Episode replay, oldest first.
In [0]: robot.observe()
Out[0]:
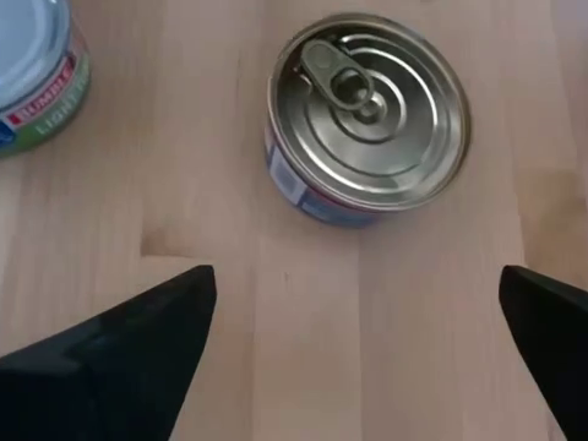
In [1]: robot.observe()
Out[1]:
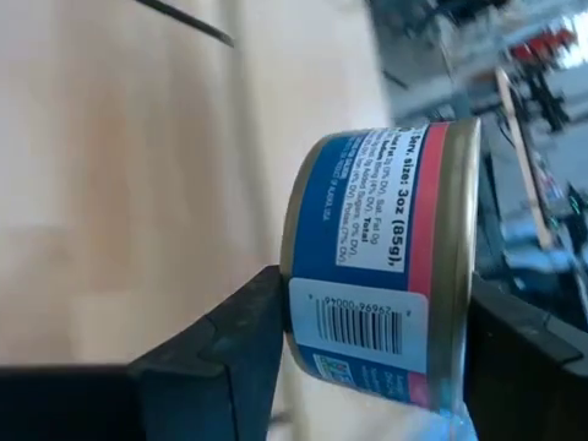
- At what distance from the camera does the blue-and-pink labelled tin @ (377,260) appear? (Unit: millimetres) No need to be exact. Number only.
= 84
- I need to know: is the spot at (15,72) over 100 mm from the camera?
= Yes.
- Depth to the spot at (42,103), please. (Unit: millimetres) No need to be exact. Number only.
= 290
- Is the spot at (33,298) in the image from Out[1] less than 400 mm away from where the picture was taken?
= Yes.
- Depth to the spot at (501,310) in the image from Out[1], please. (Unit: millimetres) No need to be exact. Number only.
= 73
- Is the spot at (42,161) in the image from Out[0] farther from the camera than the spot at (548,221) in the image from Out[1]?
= No.
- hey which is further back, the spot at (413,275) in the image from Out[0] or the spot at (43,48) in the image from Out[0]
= spot at (413,275) in the image from Out[0]
